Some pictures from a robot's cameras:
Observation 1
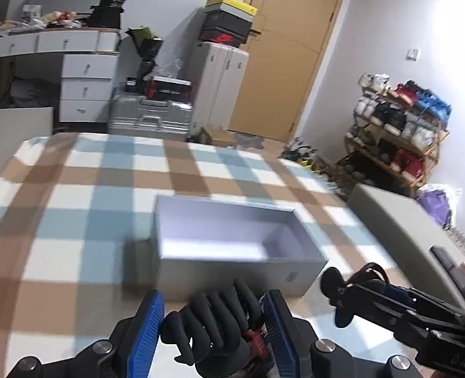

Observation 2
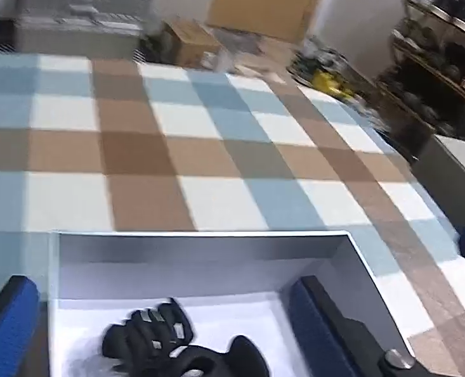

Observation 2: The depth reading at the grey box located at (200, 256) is 21.5 centimetres.
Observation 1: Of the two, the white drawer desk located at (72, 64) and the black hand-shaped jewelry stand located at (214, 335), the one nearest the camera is the black hand-shaped jewelry stand.
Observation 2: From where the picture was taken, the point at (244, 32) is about 225.1 centimetres away.
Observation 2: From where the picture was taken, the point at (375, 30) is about 196.7 centimetres away.
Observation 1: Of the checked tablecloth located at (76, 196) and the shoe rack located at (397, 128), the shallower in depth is the checked tablecloth.
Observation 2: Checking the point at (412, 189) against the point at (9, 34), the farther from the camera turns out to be the point at (9, 34).
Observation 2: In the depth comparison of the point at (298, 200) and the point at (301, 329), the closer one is the point at (301, 329).
